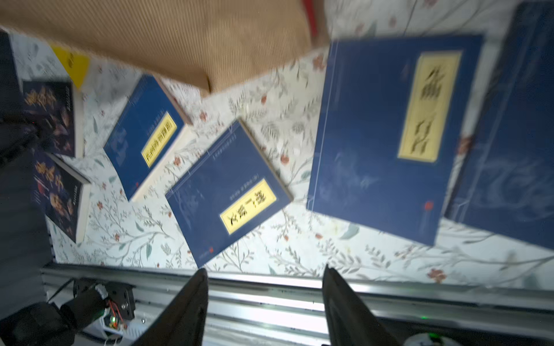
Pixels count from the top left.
300 millimeters of clearance, enough for the blue book at (229,192)? Yes or no?
Answer:
yes
I need to know which of the cover at (58,190) and the blue book at (229,192) is farther from the camera.
Answer:
the cover
